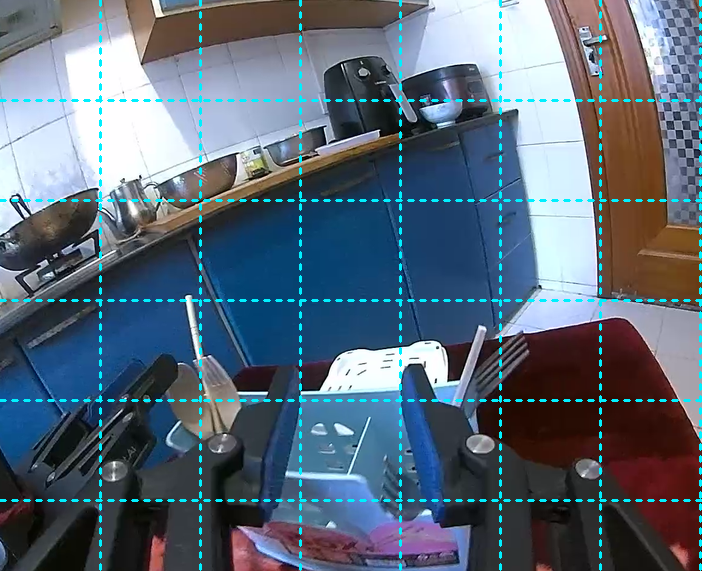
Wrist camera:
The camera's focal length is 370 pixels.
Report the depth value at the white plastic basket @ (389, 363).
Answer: 32.5 cm.
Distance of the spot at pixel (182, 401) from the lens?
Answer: 22.5 cm.
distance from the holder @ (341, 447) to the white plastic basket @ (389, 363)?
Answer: 10.5 cm.
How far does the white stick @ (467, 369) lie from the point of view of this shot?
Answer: 18.2 cm.
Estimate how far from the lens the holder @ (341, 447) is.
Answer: 23.7 cm.
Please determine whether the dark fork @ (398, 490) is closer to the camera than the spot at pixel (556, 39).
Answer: Yes.
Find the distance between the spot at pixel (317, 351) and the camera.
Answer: 83.4 cm.
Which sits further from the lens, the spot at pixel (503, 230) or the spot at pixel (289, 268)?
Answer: The spot at pixel (503, 230).
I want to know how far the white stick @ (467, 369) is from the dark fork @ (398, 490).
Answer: 7.1 cm.
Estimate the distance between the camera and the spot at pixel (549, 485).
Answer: 6.7 cm.
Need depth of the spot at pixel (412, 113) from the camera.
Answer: 104.2 cm.
